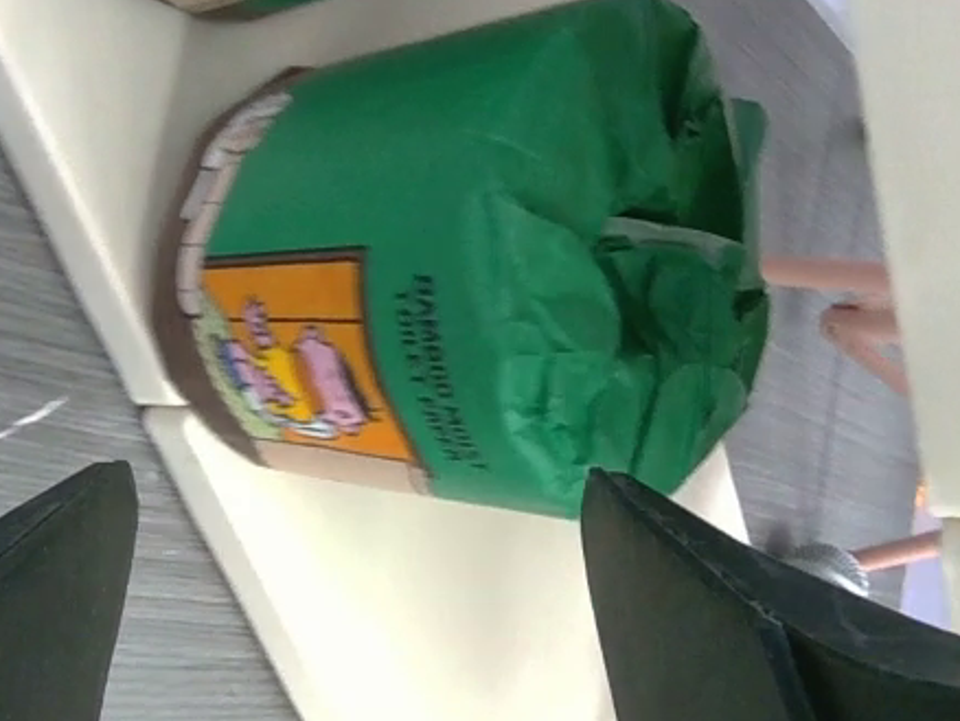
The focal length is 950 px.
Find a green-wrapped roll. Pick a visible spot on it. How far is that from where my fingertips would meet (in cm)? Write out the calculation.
Where the fingertips would meet: at (352, 494), depth ~ 14.9 cm
Green-wrapped roll: at (465, 299), depth ~ 17.2 cm
Ahead = object depth - fingertip depth = 17.2 - 14.9 = 2.3 cm
Right of the fingertips ~ 2.0 cm
Down from the fingertips ~ -3.2 cm
Distance = sqrt(ahead**2 + right**2 + down**2) = sqrt(2.3**2 + 2.0**2 + (-3.2)**2) = 4.4 cm
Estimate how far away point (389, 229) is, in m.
0.18
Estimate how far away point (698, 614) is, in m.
0.10
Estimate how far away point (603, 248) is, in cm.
18.0
